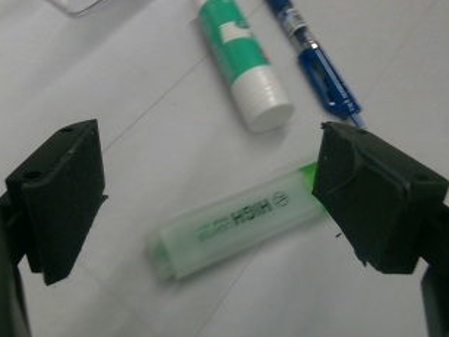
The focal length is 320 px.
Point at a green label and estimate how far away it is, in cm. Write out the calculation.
Location: (237, 50)
Edges: (211, 46), (248, 25)
Size in pixels = √((248 − 211)² + (46 − 25)²) = 43 px
True size ≈ 2.3 cm
Depth = focal length × true size / size in pixels = 320 × 2.3 / 43 = 17.1 cm
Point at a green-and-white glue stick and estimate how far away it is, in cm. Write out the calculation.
Location: (258, 93)
Edges: (221, 69), (261, 49)
Size in pixels = √((261 − 221)² + (69 − 49)²) = 45 px
True size ≈ 2.3 cm
Depth = focal length × true size / size in pixels = 320 × 2.3 / 45 = 16.4 cm
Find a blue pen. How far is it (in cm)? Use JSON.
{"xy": [340, 104], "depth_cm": 17.7}
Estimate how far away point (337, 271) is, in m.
0.148
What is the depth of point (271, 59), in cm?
19.8
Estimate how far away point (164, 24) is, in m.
0.206
